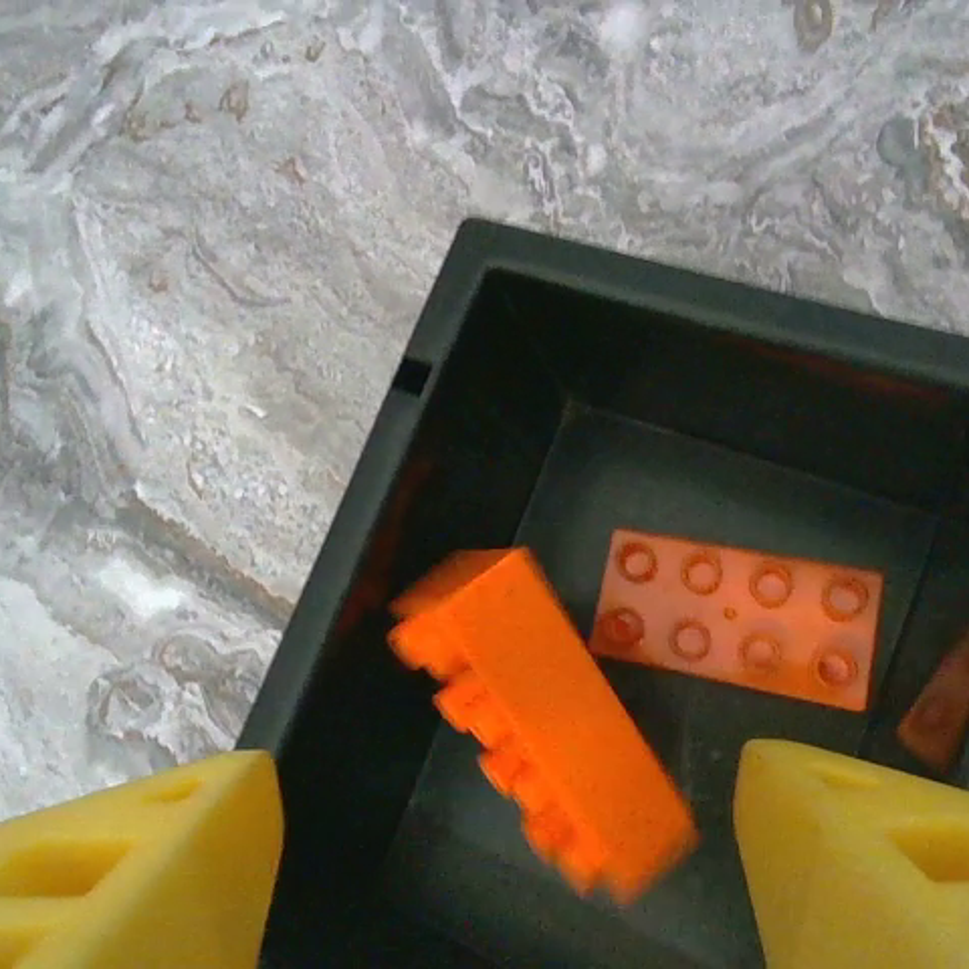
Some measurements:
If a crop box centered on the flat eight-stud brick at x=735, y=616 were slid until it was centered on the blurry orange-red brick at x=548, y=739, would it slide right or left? left
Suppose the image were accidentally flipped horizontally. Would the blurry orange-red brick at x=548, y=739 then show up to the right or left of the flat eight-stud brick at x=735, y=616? right
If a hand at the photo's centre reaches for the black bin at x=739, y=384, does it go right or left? right
